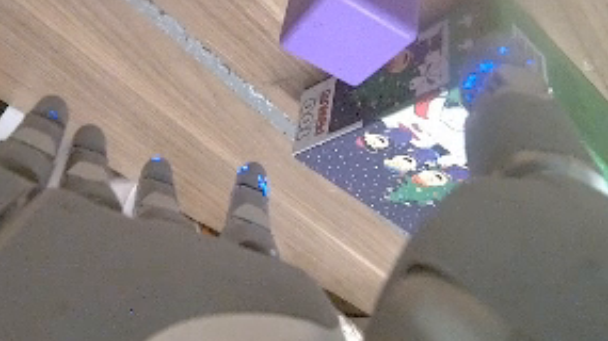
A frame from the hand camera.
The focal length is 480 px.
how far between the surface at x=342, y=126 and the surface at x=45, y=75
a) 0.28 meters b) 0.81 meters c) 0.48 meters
a) 0.28 meters
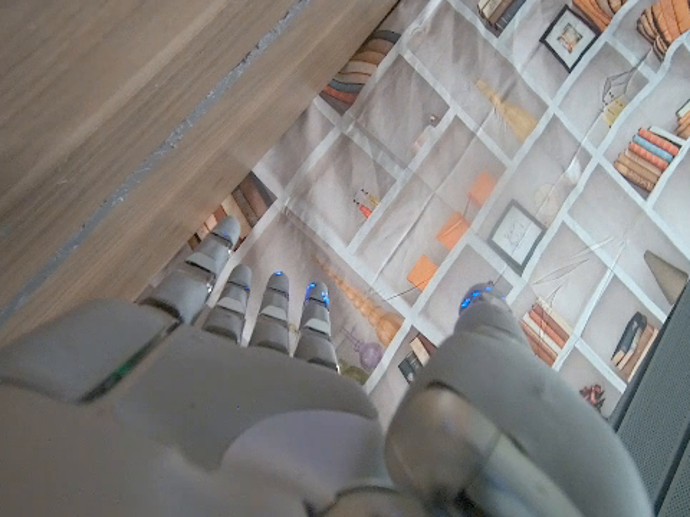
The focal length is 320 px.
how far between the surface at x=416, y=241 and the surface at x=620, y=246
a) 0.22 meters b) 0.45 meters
b) 0.45 meters
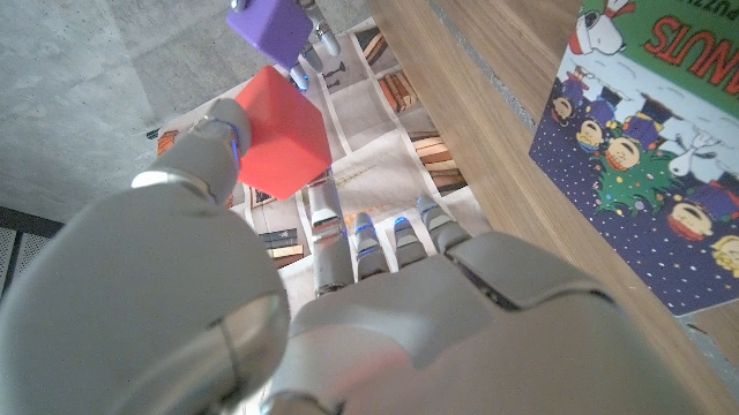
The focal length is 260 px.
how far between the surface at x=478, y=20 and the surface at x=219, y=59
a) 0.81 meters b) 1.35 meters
a) 0.81 meters
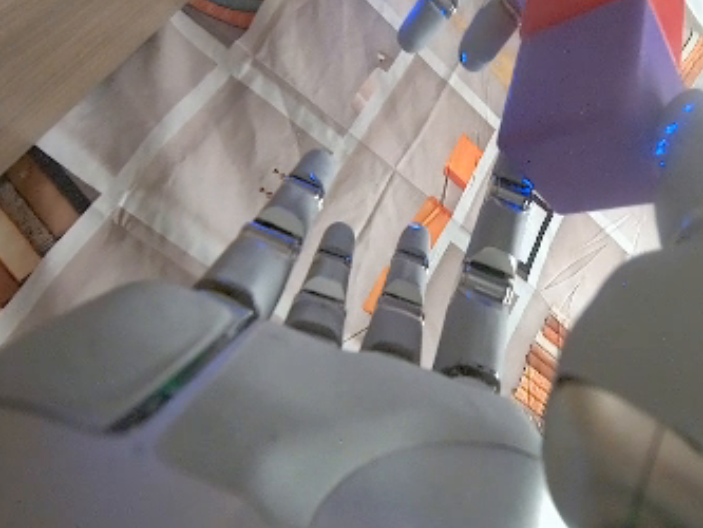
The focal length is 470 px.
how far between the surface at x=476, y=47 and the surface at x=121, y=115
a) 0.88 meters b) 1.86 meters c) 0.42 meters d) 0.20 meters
c) 0.42 meters
